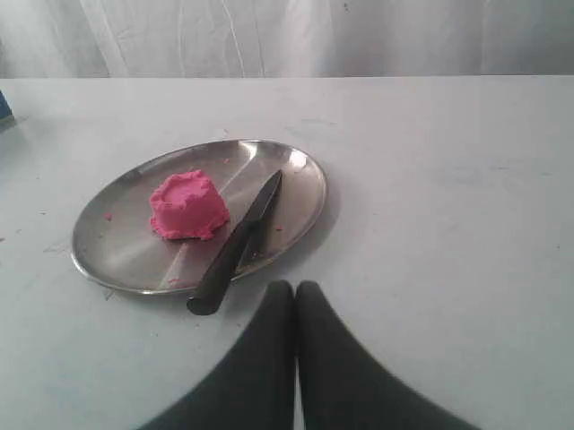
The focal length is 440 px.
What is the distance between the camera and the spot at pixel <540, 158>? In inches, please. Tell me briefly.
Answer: Maybe 17.2 in.
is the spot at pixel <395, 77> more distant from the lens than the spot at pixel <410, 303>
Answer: yes
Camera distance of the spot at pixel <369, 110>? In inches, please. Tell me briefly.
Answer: 23.0 in, roughly.
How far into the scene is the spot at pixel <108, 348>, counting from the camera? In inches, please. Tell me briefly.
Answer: Depth: 12.7 in.
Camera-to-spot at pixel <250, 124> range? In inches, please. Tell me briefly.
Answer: 23.6 in.
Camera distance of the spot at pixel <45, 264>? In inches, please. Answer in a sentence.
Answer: It's about 16.0 in away.
